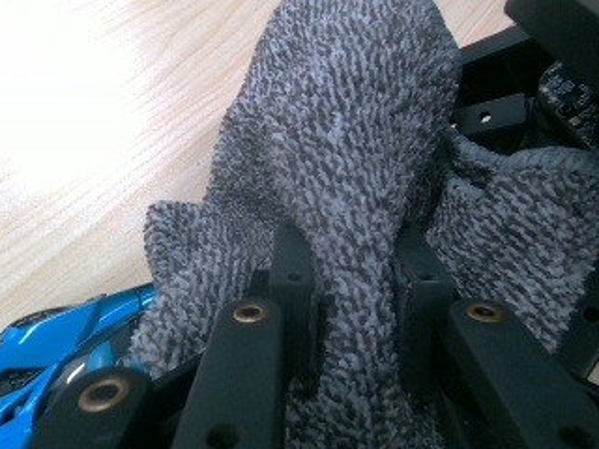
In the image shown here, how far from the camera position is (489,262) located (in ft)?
0.297

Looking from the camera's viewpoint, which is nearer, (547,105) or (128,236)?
(547,105)

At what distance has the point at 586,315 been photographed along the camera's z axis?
0.089 meters

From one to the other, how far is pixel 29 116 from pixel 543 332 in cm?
24.3

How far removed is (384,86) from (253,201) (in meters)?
0.046

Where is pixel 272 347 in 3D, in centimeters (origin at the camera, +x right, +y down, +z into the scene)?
(-0.4, 1.8, 6.1)

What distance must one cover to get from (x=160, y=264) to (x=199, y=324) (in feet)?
0.094

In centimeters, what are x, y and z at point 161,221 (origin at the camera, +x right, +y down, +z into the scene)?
(-3.9, -0.1, 11.5)

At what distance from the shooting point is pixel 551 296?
83 mm

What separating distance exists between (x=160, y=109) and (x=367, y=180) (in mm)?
166

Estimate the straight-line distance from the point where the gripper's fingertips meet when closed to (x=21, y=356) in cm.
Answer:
10.0

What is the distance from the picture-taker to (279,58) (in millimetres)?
99

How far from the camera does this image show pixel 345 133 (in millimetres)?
87

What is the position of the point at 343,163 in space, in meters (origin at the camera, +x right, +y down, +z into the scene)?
(0.009, -0.013, 0.086)

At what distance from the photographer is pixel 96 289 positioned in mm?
158

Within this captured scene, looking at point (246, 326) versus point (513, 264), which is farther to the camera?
point (513, 264)

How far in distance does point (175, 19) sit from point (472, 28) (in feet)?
0.641

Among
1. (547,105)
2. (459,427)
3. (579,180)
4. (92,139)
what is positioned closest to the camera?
(459,427)

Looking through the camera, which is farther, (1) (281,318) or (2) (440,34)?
(2) (440,34)

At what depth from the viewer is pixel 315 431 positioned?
76 millimetres

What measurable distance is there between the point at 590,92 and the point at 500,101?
0.023 m

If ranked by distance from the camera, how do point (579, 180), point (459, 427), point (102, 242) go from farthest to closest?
1. point (102, 242)
2. point (579, 180)
3. point (459, 427)

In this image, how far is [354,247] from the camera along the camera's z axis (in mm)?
81

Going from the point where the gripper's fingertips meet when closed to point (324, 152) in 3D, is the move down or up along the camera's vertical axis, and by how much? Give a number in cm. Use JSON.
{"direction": "up", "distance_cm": 2.3}

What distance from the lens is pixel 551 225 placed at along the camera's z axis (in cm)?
8.5

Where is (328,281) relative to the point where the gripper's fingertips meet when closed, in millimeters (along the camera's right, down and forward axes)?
(-5, 4, -33)

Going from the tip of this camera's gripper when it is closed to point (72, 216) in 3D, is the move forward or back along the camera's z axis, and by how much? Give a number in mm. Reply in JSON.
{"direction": "forward", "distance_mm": 64}
